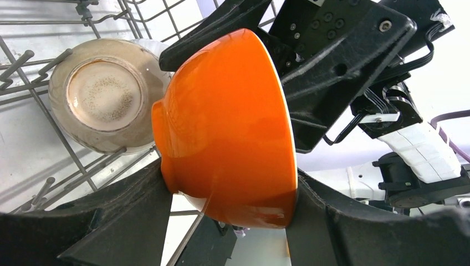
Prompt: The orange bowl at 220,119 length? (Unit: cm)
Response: 9.0 centimeters

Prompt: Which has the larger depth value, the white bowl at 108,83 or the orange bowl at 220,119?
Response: the white bowl

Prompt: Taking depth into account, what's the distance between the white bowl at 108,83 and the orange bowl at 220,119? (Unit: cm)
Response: 13.3 centimeters

